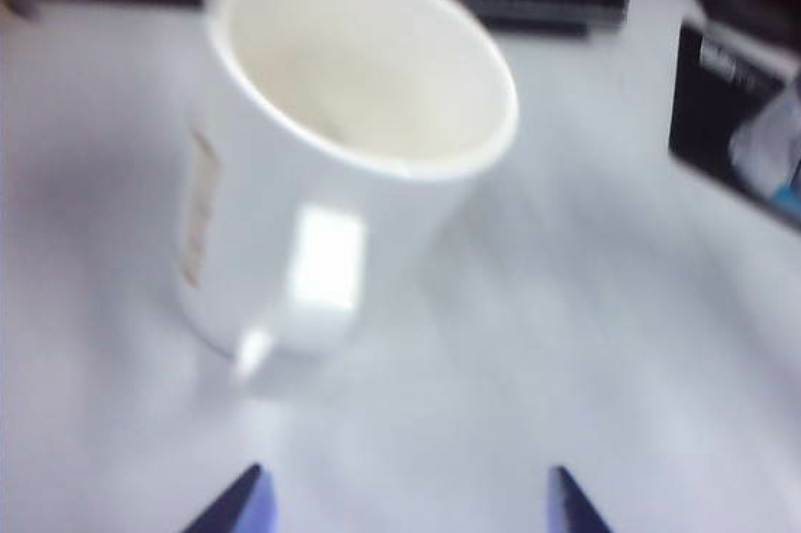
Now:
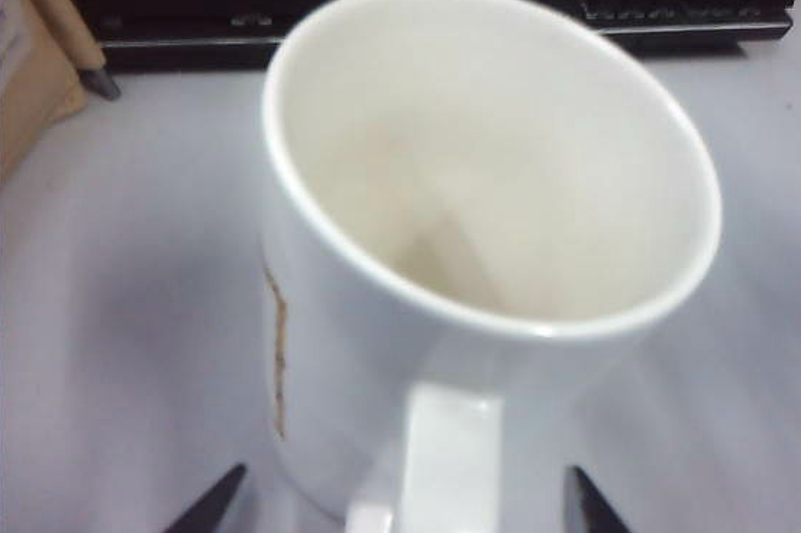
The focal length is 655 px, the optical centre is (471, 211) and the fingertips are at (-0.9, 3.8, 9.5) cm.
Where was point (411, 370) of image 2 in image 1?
[303, 197]
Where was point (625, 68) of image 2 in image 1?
[464, 19]
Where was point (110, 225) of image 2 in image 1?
[37, 129]
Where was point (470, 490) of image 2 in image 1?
[340, 274]
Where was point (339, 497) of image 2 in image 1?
[236, 332]
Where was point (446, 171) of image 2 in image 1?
[335, 88]
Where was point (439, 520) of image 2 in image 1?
[319, 289]
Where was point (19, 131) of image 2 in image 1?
out of view
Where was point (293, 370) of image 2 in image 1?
[213, 216]
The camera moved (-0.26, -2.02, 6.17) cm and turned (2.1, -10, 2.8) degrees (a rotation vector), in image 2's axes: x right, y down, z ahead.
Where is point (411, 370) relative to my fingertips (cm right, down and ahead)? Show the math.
In image 1: (303, 197)
Lens distortion: small
With the camera's turn undone = (303, 197) rotated by (-2.1, 10, -2.8) degrees = (421, 226)
Shift in y = 226 - 370 = -144 px
Pixels from centre = 226 - 211 = 15 px
Depth = (focal length * move down - pixels from centre * move ahead) / shift = (655 * (-2.02) - 15 * 6.17) / (-144) = (-1323.1 - 92.55) / (-144) = -1415.65 / (-144) = 9.8 cm
Right of the camera = (x - centre x) * depth / focal length = (411 - 471) * 9.8 / 655 = -0.9 cm
Down from the camera = (y - centre y) * depth / focal length = (370 - 211) * 9.8 / 655 = 2.4 cm
Offset = (right, down, depth) - fingertips = (-0.9, 2.4, 9.8) - (-0.9, 3.8, 9.5) = (0.0, -1.4, 0.3) cm
Would closing now pinch that exact spot? maybe
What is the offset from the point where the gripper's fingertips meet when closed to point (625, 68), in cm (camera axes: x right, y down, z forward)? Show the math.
In image 1: (464, 19)
Lens distortion: small
With the camera's turn undone = (464, 19) rotated by (-2.1, 10, -2.8) degrees = (570, 40)
Shift in x = 570 - 625 = -55 px
Pixels from centre = 570 - 471 = 99 px
Depth = (focal length * move right - pixels from centre * move ahead) / shift = (655 * (-0.26) - 99 * 6.17) / (-55) = (-170.3 - 610.83) / (-55) = -781.13 / (-55) = 14.2 cm
Right of the camera = (x - centre x) * depth / focal length = (625 - 471) * 14.2 / 655 = 3.3 cm
Down from the camera = (y - centre y) * depth / focal length = (68 - 211) * 14.2 / 655 = -3.1 cm
Offset = (right, down, depth) - fingertips = (3.3, -3.1, 14.2) - (-0.9, 3.8, 9.5) = (4.2, -6.9, 4.7) cm
Would closing now pinch that exact spot? no
